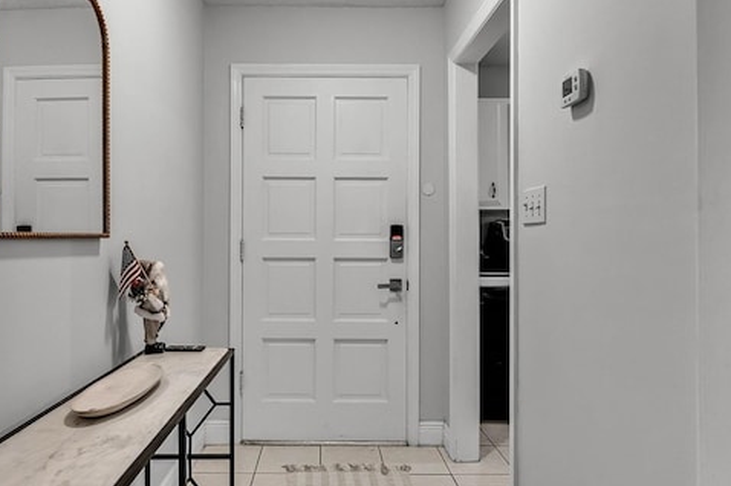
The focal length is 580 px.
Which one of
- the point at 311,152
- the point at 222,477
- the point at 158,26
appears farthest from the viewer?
the point at 311,152

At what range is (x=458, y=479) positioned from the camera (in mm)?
2845

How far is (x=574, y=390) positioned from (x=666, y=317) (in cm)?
51

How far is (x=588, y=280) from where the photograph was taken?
1.53m

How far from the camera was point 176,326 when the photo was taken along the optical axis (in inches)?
102

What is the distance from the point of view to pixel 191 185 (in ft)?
9.62

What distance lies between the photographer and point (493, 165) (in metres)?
3.98

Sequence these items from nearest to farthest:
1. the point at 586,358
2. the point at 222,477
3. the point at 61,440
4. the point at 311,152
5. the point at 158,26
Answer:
the point at 61,440, the point at 586,358, the point at 158,26, the point at 222,477, the point at 311,152

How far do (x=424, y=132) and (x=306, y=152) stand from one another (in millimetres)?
677

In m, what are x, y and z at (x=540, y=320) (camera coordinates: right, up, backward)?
(0.55, -0.24, -1.86)

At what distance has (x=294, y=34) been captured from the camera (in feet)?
10.7

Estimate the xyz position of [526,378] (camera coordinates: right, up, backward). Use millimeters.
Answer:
(542, -457, -1992)

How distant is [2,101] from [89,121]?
442mm

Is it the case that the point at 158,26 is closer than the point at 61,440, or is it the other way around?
the point at 61,440

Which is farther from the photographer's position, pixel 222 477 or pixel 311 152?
pixel 311 152

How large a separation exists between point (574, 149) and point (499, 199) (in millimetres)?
2396

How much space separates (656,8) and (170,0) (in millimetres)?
2048

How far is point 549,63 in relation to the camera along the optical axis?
5.88 ft

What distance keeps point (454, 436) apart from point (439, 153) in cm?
154

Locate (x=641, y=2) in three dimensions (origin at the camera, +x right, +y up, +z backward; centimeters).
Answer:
(58, 51, -125)

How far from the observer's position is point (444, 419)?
10.9 ft

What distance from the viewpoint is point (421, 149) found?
3278mm

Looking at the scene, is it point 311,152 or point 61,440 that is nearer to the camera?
point 61,440
